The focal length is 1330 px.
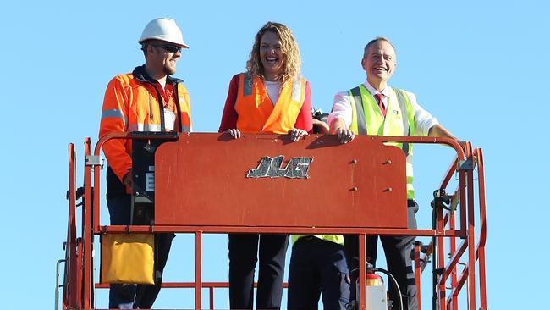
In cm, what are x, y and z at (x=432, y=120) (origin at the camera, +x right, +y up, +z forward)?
(147, 32, 1241)

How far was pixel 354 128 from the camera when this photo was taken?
12188 mm

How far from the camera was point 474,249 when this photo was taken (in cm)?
1140

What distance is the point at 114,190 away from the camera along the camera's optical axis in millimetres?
11797

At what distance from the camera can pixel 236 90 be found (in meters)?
11.9

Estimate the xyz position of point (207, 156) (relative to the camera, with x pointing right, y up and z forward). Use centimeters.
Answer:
(-57, -1, 1127)

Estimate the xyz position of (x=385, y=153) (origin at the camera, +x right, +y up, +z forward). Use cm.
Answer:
(94, 1, 1138)

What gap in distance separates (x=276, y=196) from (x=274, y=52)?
4.67ft

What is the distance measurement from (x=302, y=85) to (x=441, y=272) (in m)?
2.27

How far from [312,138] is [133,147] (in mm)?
1540

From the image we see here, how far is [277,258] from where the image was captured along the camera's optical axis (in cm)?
1144

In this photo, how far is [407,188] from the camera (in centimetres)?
1185

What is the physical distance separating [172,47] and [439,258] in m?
3.23

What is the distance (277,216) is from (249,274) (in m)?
0.59

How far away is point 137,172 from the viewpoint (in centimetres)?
1138

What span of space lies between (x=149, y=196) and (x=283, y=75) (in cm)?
165

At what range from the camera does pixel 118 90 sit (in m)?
12.1

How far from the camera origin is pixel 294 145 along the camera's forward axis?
37.0ft
